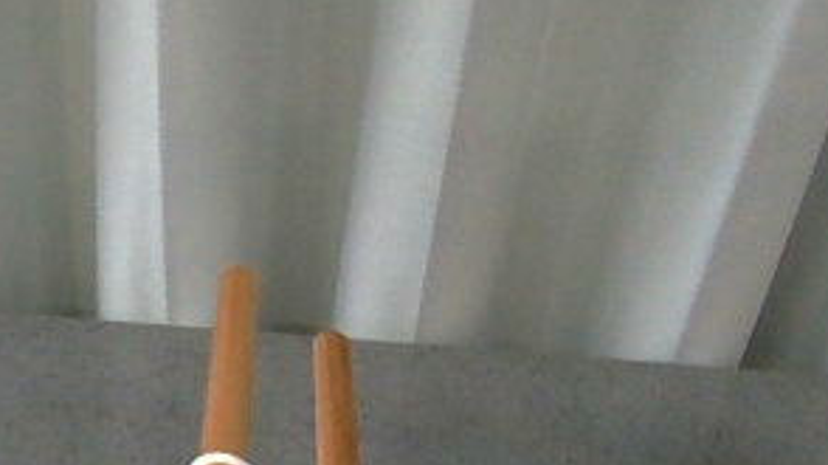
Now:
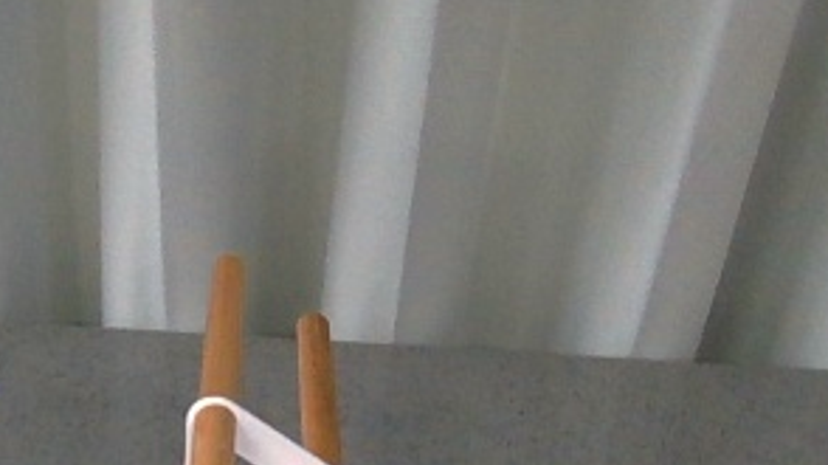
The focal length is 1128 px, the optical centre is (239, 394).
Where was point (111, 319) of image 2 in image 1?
[107, 312]
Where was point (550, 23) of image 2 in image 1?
out of view
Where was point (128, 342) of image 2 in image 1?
[125, 338]
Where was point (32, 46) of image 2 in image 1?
[22, 11]
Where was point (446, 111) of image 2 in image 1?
[480, 92]
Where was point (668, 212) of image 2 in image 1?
[722, 209]
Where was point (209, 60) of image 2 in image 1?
[219, 32]
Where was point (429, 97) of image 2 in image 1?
[462, 77]
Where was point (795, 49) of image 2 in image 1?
out of view
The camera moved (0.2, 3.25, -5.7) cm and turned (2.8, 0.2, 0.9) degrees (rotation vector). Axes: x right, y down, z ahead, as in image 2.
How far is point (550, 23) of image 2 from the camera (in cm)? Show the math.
In image 1: out of view, so can't triangulate
Depth by eye ~ 63.6 cm
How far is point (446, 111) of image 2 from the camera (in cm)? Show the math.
In image 1: (480, 92)
Lens distortion: small
Without the rotation = (480, 92) rotated by (-2.8, -0.2, -0.9) degrees = (469, 147)
Shift in y = 147 - 111 = 36 px
Pixels from centre = 147 - 394 = -247 px
Depth = (focal length * move down - pixels from centre * move ahead) / shift = (1128 * 3.25 - (-247) * (-5.7)) / 36 = (3666 - 1407.9) / 36 = 2258.1 / 36 = 62.7 cm
